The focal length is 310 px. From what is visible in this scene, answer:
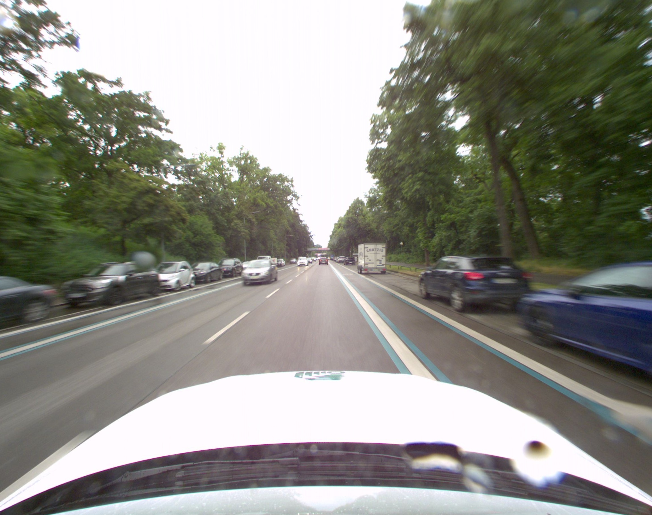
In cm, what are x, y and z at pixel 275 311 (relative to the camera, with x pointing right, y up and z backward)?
(-139, -144, -849)

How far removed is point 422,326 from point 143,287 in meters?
11.4

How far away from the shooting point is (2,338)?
6193 millimetres

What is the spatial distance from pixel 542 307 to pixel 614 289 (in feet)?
3.17

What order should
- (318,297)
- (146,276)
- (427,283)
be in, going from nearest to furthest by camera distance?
(427,283) → (318,297) → (146,276)

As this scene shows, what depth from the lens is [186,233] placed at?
26.7 meters

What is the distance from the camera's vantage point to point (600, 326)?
13.7 ft

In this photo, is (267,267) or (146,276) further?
(267,267)

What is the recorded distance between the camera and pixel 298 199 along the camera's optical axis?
54.7 metres

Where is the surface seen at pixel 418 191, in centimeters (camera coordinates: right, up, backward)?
(570, 406, -1954)

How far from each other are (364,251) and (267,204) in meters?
28.4

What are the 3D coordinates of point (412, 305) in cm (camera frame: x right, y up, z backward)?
(254, -139, -931)

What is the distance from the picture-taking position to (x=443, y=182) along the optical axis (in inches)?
816

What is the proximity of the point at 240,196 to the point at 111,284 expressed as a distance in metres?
40.7

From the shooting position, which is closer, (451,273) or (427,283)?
(451,273)

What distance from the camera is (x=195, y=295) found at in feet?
41.8

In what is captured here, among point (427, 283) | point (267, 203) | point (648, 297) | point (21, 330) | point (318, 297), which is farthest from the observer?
point (267, 203)

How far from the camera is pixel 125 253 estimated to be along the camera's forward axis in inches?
808

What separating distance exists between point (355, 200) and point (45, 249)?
161 ft

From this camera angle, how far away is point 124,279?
38.0 feet

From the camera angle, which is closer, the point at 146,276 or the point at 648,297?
the point at 648,297

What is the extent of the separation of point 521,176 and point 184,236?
26.8 m

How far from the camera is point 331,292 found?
12766 millimetres
